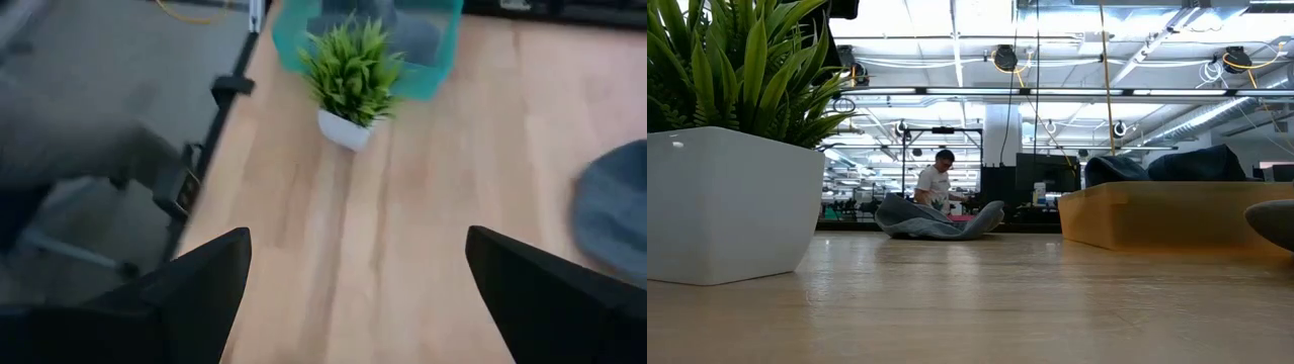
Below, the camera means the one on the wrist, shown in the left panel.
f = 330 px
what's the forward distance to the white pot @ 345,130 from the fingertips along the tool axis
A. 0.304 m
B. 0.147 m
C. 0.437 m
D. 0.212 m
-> A.
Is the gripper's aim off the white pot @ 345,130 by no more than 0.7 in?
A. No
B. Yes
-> A.
